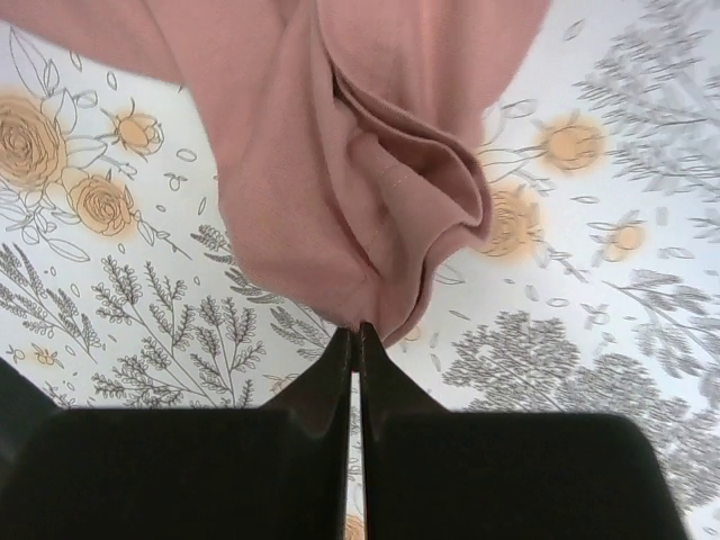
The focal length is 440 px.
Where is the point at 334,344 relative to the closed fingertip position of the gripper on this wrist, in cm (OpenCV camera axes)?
(-0.6, 0.0, -2.9)

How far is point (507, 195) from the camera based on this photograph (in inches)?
6.91

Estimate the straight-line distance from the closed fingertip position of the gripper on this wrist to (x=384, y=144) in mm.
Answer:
66

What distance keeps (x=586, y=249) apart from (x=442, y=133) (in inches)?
3.16

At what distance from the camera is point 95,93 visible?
0.178 meters

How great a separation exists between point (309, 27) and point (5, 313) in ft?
0.685

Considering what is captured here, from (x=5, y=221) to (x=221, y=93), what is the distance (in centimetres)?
12.7

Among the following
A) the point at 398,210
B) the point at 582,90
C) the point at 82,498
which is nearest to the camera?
the point at 82,498

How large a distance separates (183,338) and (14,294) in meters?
0.089

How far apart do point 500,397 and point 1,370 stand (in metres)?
0.263

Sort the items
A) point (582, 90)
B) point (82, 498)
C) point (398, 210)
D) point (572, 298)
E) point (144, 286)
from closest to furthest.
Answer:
point (82, 498) < point (398, 210) < point (582, 90) < point (572, 298) < point (144, 286)

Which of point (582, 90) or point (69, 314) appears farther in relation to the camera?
point (69, 314)

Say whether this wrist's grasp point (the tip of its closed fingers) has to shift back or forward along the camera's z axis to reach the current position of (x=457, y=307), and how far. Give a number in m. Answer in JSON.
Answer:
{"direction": "forward", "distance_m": 0.047}

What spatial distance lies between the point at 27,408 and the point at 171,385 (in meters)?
0.090

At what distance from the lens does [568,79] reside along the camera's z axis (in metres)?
0.158

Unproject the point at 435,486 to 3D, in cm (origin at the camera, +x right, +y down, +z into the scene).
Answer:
(0.5, 1.5, 3.0)

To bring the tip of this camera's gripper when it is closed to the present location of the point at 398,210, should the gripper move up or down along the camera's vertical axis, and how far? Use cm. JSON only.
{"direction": "up", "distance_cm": 3.9}

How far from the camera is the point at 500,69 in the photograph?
6.14 inches

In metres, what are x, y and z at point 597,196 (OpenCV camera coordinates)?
(0.093, -0.031, 0.172)

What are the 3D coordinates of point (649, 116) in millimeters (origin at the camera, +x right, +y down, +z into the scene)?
(105, -58, 159)

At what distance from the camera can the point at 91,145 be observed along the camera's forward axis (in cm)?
18.6

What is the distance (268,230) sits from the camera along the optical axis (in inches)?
5.73

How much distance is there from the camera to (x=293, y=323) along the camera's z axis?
208 millimetres

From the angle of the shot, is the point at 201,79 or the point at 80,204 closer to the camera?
the point at 201,79

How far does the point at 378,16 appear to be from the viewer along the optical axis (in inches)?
5.69

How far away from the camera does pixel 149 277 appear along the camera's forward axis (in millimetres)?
207

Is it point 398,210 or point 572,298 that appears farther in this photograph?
point 572,298
